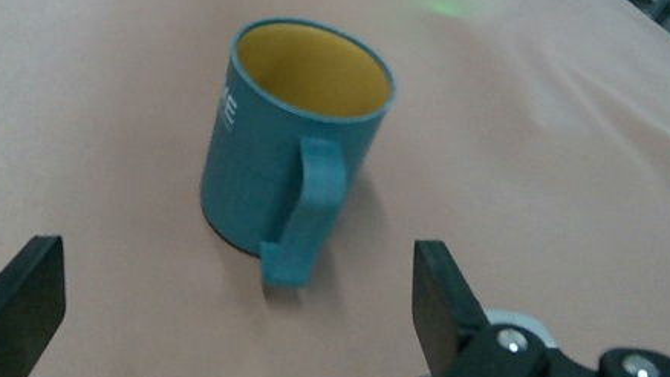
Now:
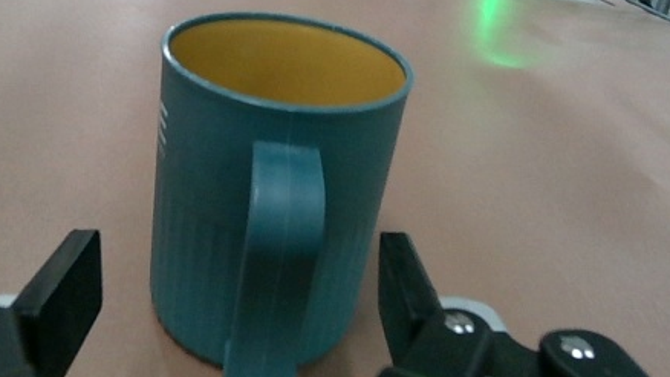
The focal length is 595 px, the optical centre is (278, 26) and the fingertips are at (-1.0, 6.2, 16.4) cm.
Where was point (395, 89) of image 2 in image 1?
[385, 100]
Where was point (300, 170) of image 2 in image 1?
[330, 158]
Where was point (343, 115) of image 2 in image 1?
[356, 119]
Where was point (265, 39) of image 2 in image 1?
[290, 33]
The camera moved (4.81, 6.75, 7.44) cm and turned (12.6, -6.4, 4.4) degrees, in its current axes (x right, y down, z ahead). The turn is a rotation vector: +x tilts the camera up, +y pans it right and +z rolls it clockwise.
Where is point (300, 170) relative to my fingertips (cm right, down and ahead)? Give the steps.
Match in image 1: (330, 158)
Lens distortion: small
Without the rotation = (330, 158) rotated by (-12.6, 6.4, -4.4) degrees = (421, 301)
Shift in y = 301 - 170 = 131 px
Pixels from centre = 301 - 26 = 275 px
Depth = (focal length × move down - pixels from centre × move ahead) / shift = (595 × 6.75 - 275 × 7.44) / 131 = (4016.25 - 2046) / 131 = 1970.25 / 131 = 15.0 cm
Right of the camera = (x - centre x) × depth / focal length = (300 - 278) × 15.0 / 595 = 0.6 cm
Down from the camera = (y - centre y) × depth / focal length = (170 - 26) × 15.0 / 595 = 3.6 cm
From the fingertips = (right, down, depth) - fingertips = (0.6, 3.6, 15.0) - (-1.0, 6.2, 16.4) = (1.6, -2.6, -1.4) cm
Between the fingers? no
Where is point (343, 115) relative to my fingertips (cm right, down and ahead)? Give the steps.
Match in image 1: (356, 119)
Lens distortion: small
Without the rotation = (356, 119) rotated by (-12.6, 6.4, -4.4) degrees = (445, 254)
Shift in y = 254 - 115 = 139 px
Pixels from centre = 254 - 26 = 228 px
Depth = (focal length × move down - pixels from centre × move ahead) / shift = (595 × 6.75 - 228 × 7.44) / 139 = (4016.25 - 1696.32) / 139 = 2319.93 / 139 = 16.7 cm
Right of the camera = (x - centre x) × depth / focal length = (343 - 278) × 16.7 / 595 = 1.8 cm
Down from the camera = (y - centre y) × depth / focal length = (115 - 26) × 16.7 / 595 = 2.5 cm
From the fingertips = (right, down, depth) - fingertips = (1.8, 2.5, 16.7) - (-1.0, 6.2, 16.4) = (2.8, -3.7, 0.3) cm
Between the fingers? no
